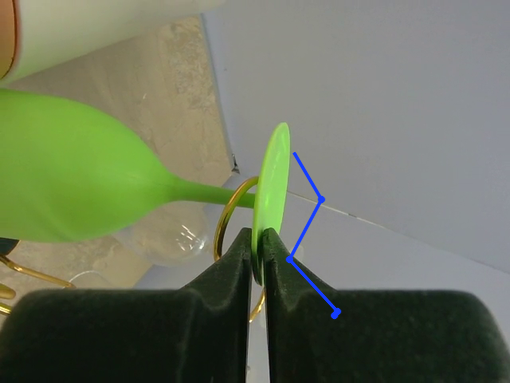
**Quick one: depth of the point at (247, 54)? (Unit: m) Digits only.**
0.516

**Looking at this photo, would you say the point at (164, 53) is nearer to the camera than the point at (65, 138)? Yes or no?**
no

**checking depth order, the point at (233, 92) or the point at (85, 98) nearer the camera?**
point at (85, 98)

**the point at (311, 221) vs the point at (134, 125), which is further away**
point at (311, 221)

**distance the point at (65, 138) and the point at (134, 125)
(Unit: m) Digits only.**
0.331

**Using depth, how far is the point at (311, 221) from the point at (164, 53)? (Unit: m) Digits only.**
0.425

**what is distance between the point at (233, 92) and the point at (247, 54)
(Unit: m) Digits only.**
0.091

